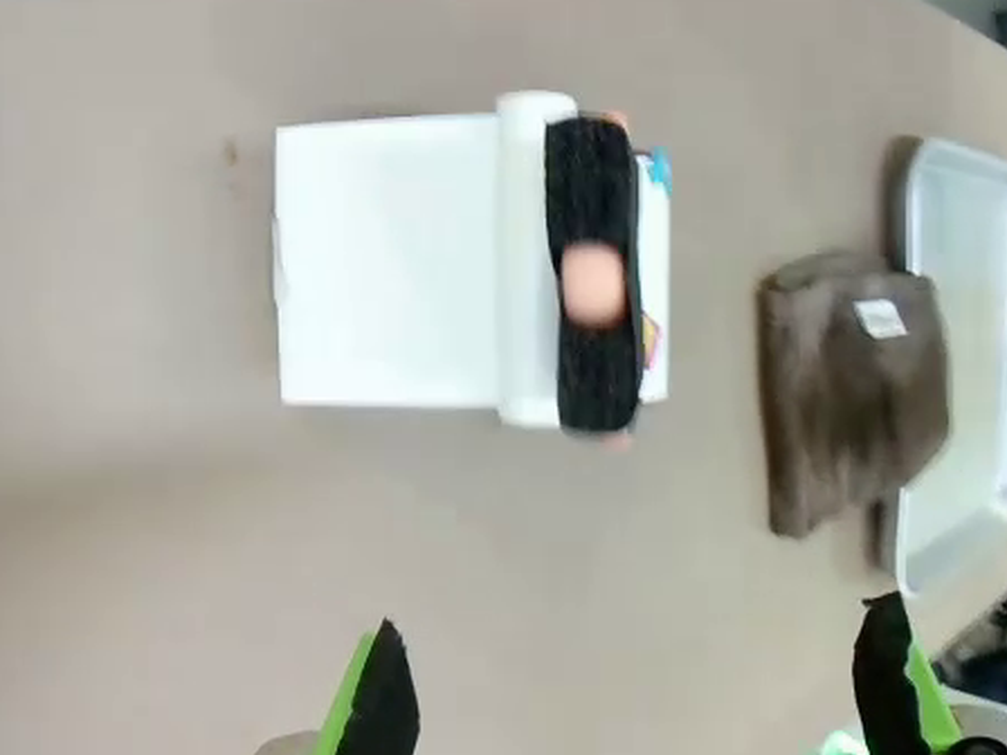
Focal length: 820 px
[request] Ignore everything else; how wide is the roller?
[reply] 0.020 meters
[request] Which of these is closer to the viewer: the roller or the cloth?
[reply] the roller
